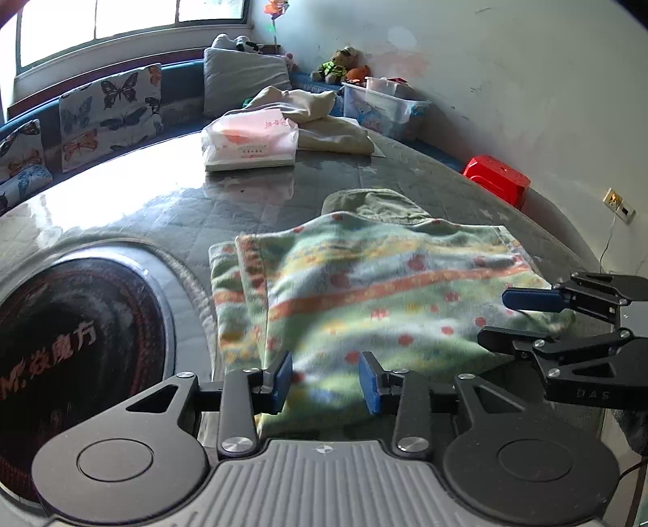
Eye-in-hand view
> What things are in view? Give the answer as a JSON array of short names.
["robot gripper", "patterned garment", "grey table", "round black inset", "plastic-wrapped package", "cream garment", "red object", "storage bin", "teddy bear", "butterfly-print cushions", "blue sofa", "window", "wall outlet"]
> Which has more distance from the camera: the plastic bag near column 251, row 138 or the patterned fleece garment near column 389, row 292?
The plastic bag lies farther out.
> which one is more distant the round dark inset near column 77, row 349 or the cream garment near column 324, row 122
The cream garment is further.
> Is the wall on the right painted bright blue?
No, the wall is a pale, off-white colour.
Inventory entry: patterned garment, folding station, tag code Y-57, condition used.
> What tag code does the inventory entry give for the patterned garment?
Y-57
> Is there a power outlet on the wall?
Yes, there is an outlet on the wall at the right.
